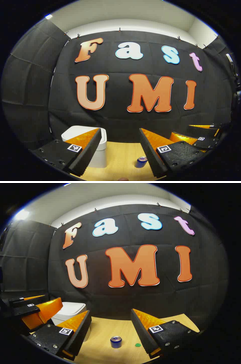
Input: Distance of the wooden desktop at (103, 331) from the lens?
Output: 46.1cm
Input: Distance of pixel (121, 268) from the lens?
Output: 54.6cm
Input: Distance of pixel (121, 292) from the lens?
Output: 57.1cm
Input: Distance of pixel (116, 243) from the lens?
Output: 56.4cm
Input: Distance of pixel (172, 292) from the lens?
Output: 51.7cm
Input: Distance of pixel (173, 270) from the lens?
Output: 50.4cm
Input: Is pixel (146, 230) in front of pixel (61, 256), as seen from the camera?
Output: Yes
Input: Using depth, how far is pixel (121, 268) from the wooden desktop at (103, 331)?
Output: 57.1cm
